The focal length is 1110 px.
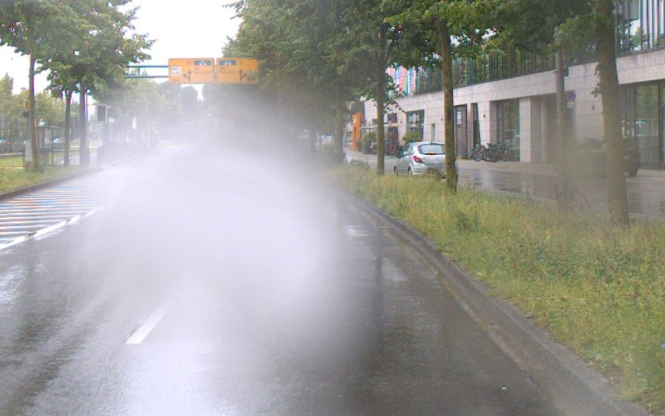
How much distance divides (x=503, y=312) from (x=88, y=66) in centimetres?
4382

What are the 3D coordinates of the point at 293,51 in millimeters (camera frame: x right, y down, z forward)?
(-1838, -7027, 51947)

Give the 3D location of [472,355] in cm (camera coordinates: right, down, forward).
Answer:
(103, 103, 827)

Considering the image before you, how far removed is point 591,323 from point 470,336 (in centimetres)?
132

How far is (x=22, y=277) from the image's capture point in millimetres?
50089

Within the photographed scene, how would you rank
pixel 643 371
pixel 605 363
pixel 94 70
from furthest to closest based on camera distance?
pixel 94 70 > pixel 605 363 > pixel 643 371

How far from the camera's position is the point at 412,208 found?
67.7 ft

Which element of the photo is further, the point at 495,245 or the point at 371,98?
the point at 371,98

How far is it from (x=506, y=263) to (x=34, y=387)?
617 cm

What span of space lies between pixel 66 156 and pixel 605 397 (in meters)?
49.0

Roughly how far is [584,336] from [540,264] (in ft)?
9.39

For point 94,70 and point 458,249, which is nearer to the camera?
point 458,249

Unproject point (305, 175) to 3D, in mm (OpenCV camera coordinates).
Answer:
(-1058, -1227, 43451)

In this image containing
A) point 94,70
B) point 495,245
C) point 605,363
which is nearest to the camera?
point 605,363

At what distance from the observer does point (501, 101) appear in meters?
69.7

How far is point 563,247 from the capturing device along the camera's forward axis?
11830 millimetres

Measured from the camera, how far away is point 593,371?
726cm

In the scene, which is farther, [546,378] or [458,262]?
[458,262]

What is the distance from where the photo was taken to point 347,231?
59.3 metres

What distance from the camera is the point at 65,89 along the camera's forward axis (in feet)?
175

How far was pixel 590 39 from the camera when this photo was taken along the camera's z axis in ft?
48.0

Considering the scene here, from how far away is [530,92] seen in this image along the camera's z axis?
63482mm

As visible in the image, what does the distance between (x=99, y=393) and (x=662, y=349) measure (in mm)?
3415
